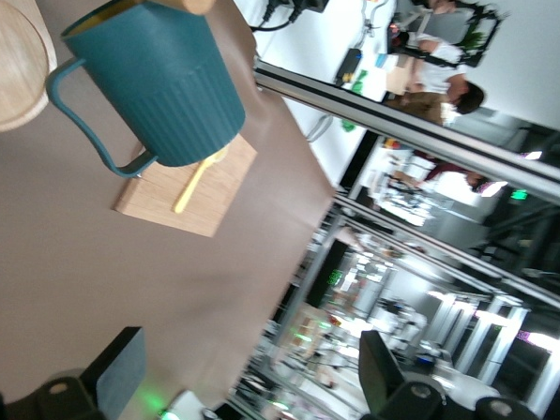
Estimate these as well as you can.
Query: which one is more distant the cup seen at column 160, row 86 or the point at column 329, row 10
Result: the point at column 329, row 10
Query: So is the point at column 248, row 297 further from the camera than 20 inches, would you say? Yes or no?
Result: yes
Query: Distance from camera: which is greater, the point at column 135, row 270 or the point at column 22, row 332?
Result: the point at column 135, row 270
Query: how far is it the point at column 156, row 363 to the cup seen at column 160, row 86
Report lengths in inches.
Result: roughly 36.3 inches
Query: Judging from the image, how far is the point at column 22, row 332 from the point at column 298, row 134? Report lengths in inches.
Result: roughly 33.2 inches
